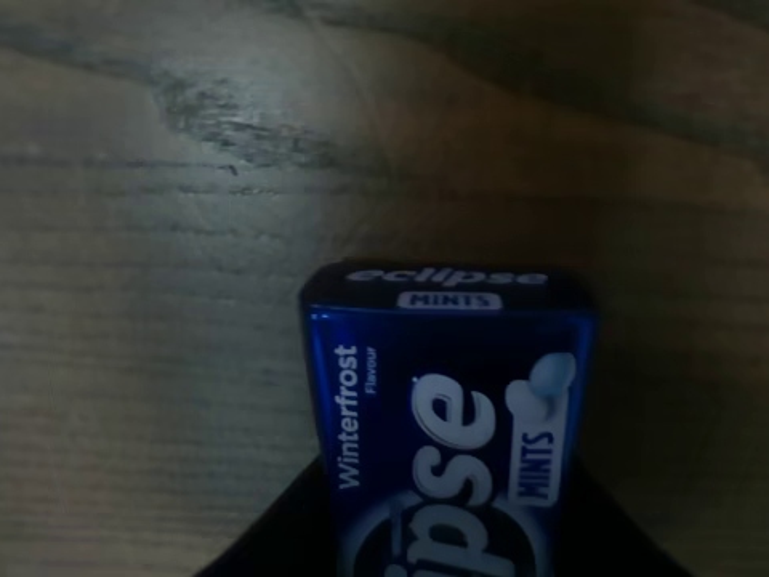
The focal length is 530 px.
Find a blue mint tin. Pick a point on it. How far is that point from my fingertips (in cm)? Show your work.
Where the fingertips would meet: at (457, 454), depth ≈ 9.9 cm
Blue mint tin: at (450, 419), depth ≈ 6.5 cm
Ahead = object depth - fingertip depth = 6.5 - 9.9 = -3.4 cm
Right of the fingertips ≈ -0.1 cm
Down from the fingertips ≈ -1.5 cm
Distance = sqrt(ahead^2 + right^2 + down^2) = sqrt((-3.4)^2 + (-0.1)^2 + (-1.5)^2) = 3.7 cm
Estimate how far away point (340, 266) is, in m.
0.083
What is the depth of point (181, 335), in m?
0.086
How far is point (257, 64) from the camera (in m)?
0.074
